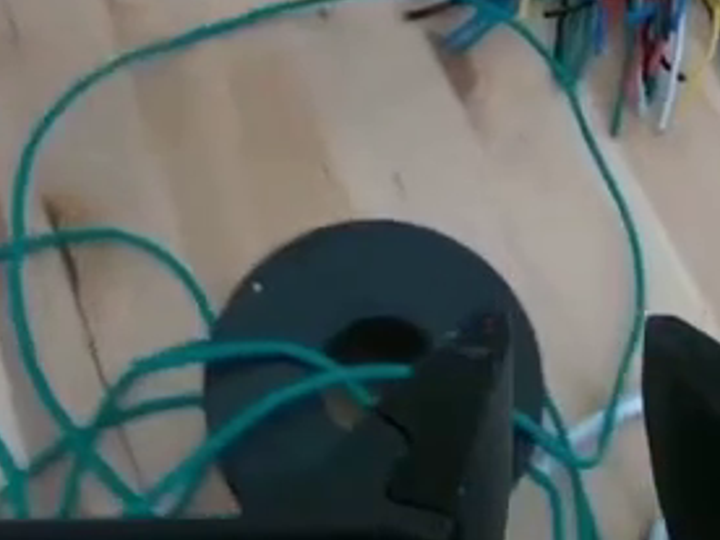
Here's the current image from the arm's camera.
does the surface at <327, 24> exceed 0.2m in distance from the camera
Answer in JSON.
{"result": true}

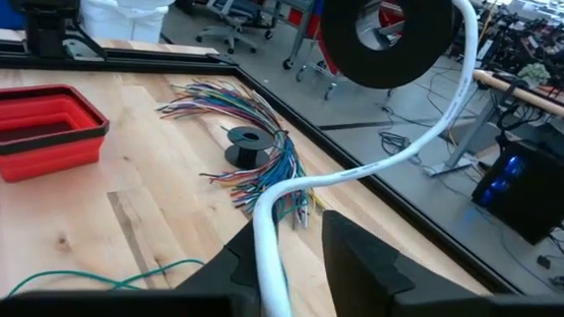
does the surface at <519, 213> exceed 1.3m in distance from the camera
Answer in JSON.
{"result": true}

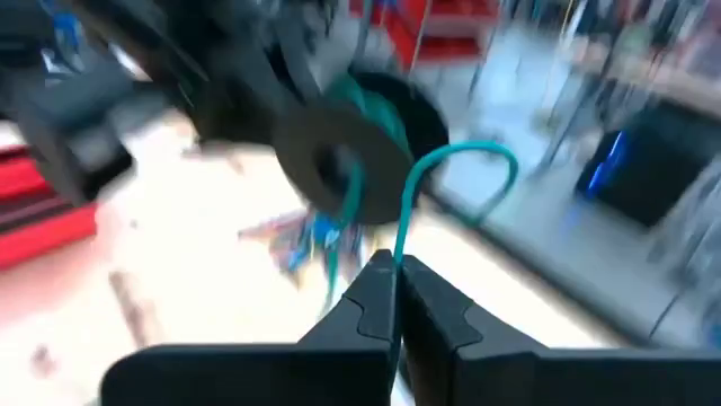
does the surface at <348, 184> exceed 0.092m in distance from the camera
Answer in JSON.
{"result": true}

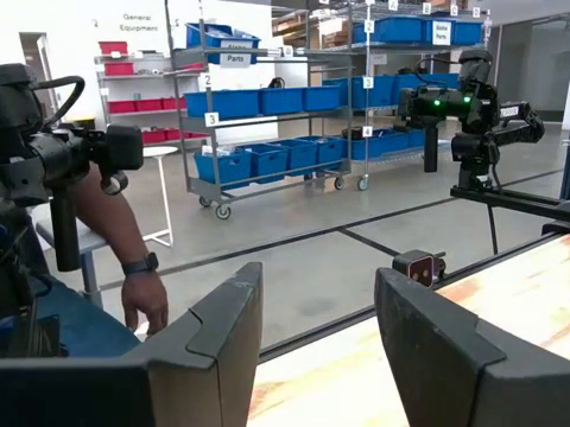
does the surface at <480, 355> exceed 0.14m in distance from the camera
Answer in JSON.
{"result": false}

